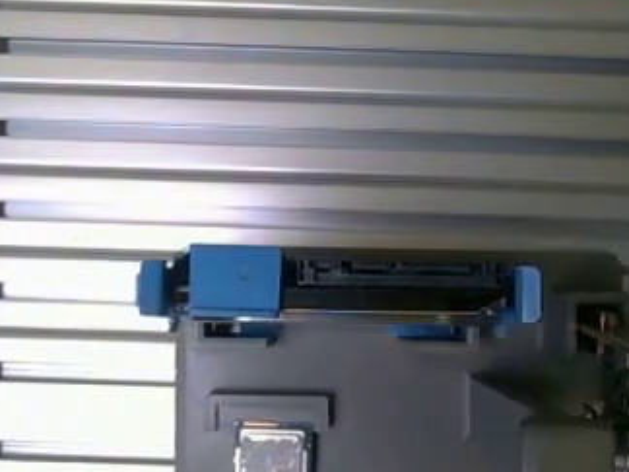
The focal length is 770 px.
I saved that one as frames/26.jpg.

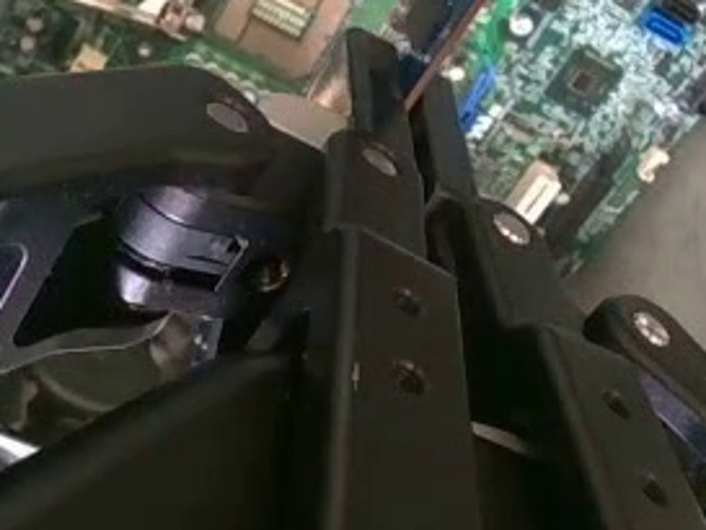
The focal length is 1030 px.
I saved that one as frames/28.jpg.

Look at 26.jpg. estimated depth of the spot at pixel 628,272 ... 375 mm
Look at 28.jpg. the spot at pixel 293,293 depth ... 102 mm
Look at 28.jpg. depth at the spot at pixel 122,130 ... 100 mm
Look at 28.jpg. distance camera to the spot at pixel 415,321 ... 92 mm
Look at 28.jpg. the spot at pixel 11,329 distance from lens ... 94 mm
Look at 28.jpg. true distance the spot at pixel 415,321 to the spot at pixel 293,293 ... 15 mm
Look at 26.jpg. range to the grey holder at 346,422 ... 362 mm
